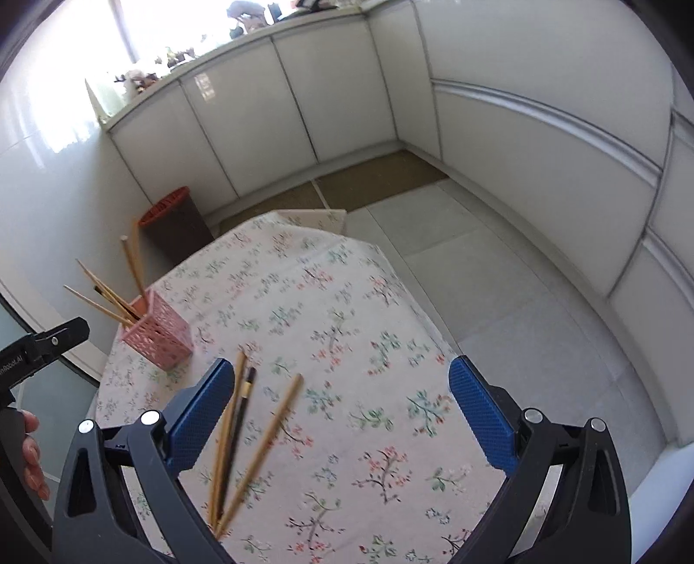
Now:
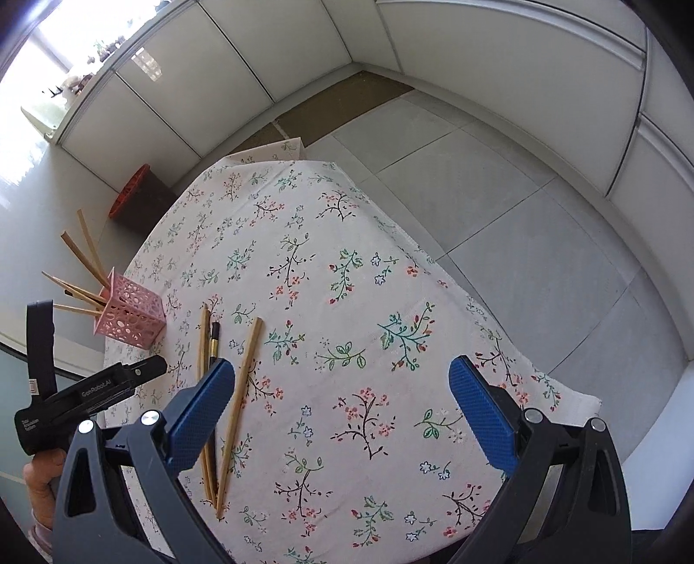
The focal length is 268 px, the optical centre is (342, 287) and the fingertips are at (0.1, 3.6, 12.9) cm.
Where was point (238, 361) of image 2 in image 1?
[272, 407]
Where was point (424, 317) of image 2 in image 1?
[445, 397]
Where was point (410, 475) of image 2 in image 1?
[417, 519]
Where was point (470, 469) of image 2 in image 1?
[467, 516]
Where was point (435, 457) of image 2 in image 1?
[439, 505]
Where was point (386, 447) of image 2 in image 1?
[399, 495]
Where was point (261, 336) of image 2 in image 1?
[298, 390]
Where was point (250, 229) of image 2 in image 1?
[297, 291]
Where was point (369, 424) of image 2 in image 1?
[388, 476]
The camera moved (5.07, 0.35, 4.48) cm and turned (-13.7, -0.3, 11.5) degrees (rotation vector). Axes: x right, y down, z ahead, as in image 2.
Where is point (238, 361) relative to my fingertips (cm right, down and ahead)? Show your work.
Match in image 1: (272, 407)
Lens distortion: too large to triangulate
Depth by eye ~ 25.4 cm
Right of the camera ~ -10.7 cm
Down from the camera ~ 7.7 cm
From the fingertips = (right, down, depth) - fingertips = (-10.7, 7.7, 25.4) - (0.1, 3.6, 12.9) = (-10.8, 4.1, 12.5) cm
Between the fingers? no
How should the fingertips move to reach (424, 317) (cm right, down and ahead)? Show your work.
Match in image 1: (445, 397)
Lens distortion: too large to triangulate
Depth by eye ~ 20.0 cm
Right of the camera ~ 6.3 cm
Down from the camera ~ 2.4 cm
From the fingertips = (right, down, depth) - fingertips = (6.3, 2.4, 20.0) - (0.1, 3.6, 12.9) = (6.2, -1.2, 7.1) cm
Between the fingers? no
